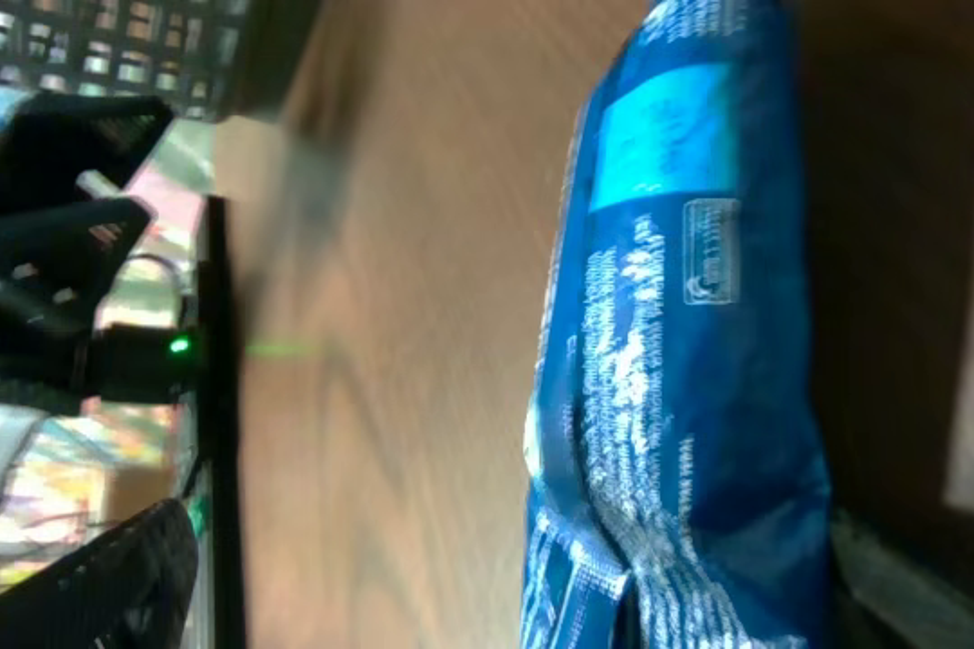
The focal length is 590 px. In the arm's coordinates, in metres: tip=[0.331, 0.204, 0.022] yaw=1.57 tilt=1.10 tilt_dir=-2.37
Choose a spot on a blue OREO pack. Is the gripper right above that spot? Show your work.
Blue OREO pack: at (679, 547)
Spot straight below the gripper: (636, 525)
Gap right in the picture ≈ 0.032 m
Gap up in the picture ≈ 0.000 m
Picture right, in the arm's axes = (cos(yaw), sin(yaw)) = (cos(1.57), sin(1.57)) = (0.001, 1.000)
Picture up, in the arm's axes = (-sin(yaw), cos(yaw)) = (-1.000, 0.001)
Move = gap right · picture right + gap up · picture up = 0.032 · (0.001, 1.000) + 0.000 · (-1.000, 0.001) = (0.000, 0.032) m
New position = tip + move = (0.331, 0.204) + (0.000, 0.032) = (0.331, 0.236) m
Distance to move = √(0.000² + 0.032²) = 0.032 m
Lined up (within 0.02 m)? 0.032 ≥ 0.02, so no
